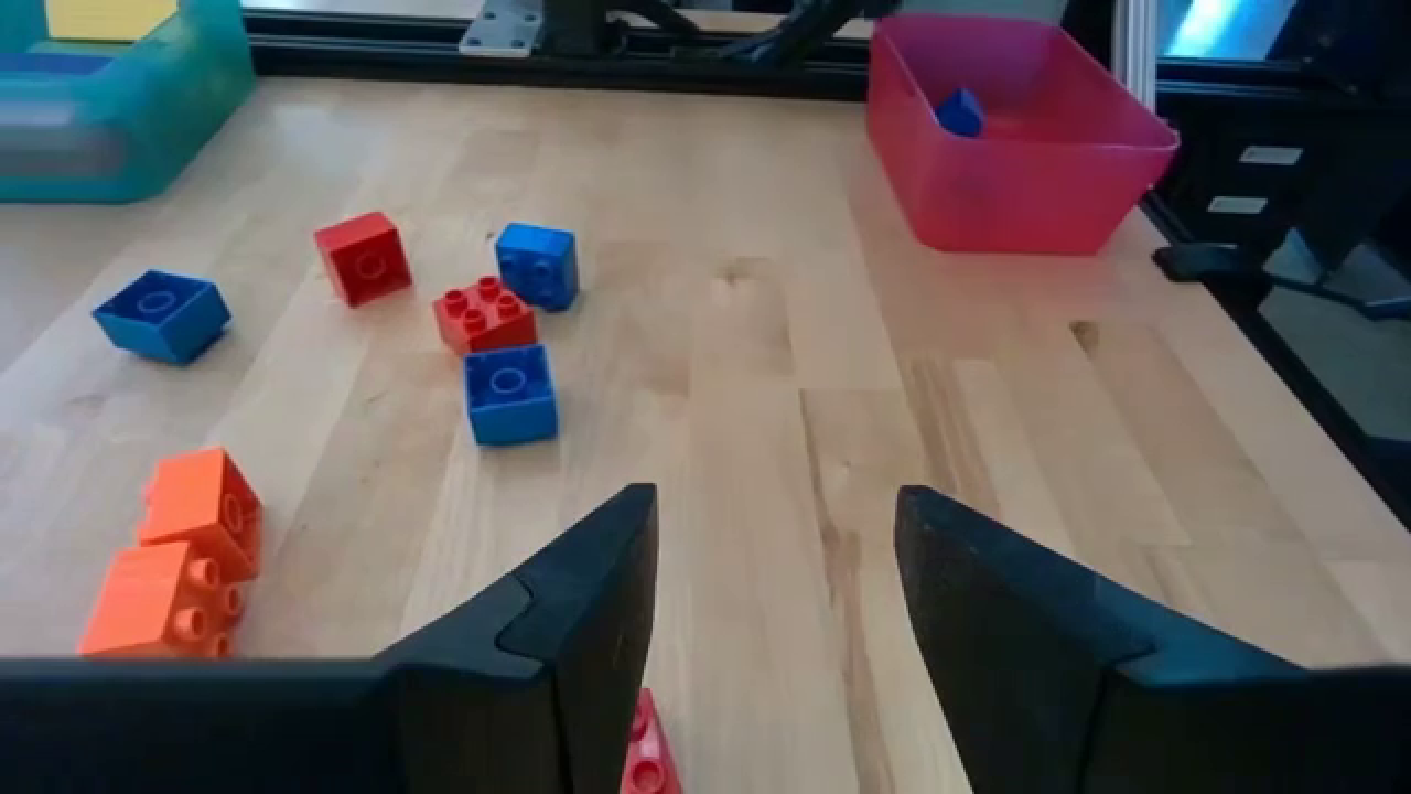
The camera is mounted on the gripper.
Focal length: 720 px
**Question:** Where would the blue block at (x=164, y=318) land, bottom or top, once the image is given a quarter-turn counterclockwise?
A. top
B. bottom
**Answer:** B

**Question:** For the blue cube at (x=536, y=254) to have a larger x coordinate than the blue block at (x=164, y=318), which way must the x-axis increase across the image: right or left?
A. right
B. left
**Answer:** A

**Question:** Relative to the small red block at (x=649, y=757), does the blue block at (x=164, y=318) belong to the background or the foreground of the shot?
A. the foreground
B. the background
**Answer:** B

